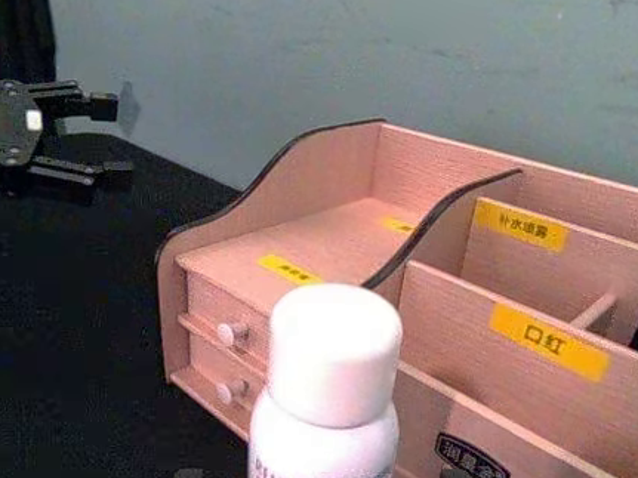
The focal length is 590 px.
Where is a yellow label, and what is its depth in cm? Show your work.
Pixel: (532, 333)
Edges: (492, 314), (606, 370)
Span in pixels = sqrt((606 - 492)**2 + (370 - 314)**2) = 127 px
Actual span ~ 5.0 cm
Depth = focal length * actual span / span in pixels = 590 * 5.0 / 127 = 23.2 cm
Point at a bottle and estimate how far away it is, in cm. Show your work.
Pixel: (324, 428)
Edges: (249, 448), (395, 453)
Span in pixels = sqrt((395 - 249)**2 + (453 - 448)**2) = 146 px
Actual span ~ 4.2 cm
Depth = focal length * actual span / span in pixels = 590 * 4.2 / 146 = 17.0 cm
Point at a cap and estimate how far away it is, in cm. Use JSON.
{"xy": [335, 332], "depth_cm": 14.7}
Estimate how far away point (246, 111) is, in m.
0.633
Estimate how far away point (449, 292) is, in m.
0.270
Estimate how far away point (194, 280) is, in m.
0.323
